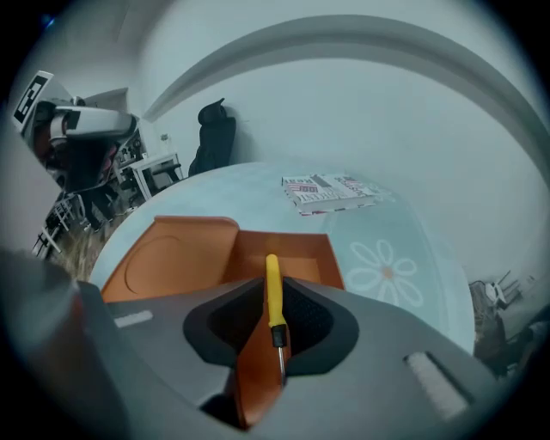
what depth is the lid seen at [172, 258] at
0.130 m

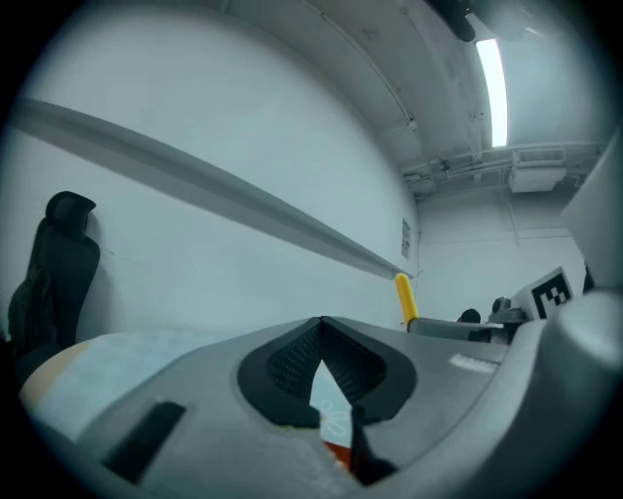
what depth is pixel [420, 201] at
2.552 m

